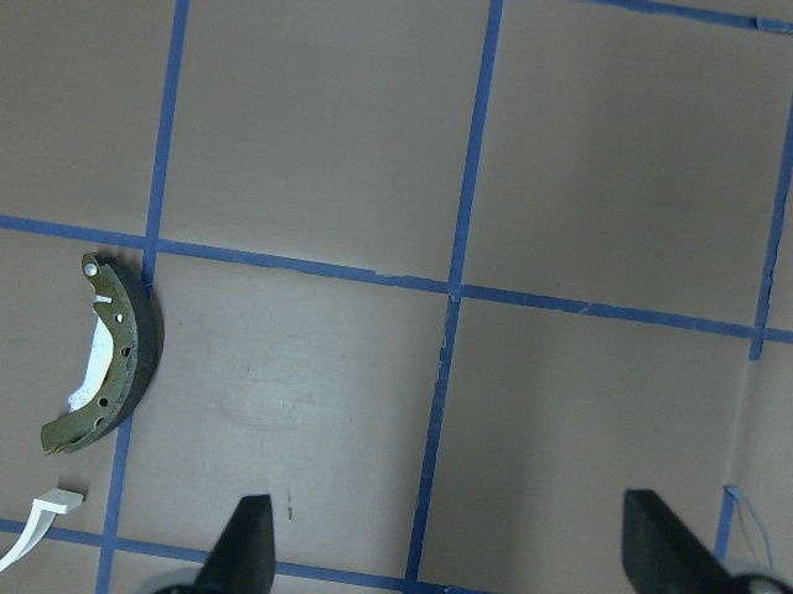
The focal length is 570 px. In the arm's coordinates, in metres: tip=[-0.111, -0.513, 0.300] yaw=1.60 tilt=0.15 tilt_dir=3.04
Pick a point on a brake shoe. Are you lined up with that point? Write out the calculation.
Brake shoe: at (104, 360)
Where the gripper would land: (412, 383)
Error right in the picture ≈ -0.235 m
Error up in the picture ≈ 0.025 m
Picture right, in the arm's axes = (cos(yaw), sin(yaw)) = (cos(1.60), sin(1.60)) = (-0.029, 1.000)
Picture up, in the arm's axes = (-sin(yaw), cos(yaw)) = (-1.000, -0.029)
Move = error right · picture right + error up · picture up = -0.235 · (-0.029, 1.000) + 0.025 · (-1.000, -0.029) = (-0.018, -0.236) m
New position = tip + move = (-0.111, -0.513) + (-0.018, -0.236) = (-0.129, -0.749) m
Distance to move = √((-0.018)² + (-0.236)²) = 0.237 m
Lined up (within 0.02 m)? 0.237 ≥ 0.02, so no
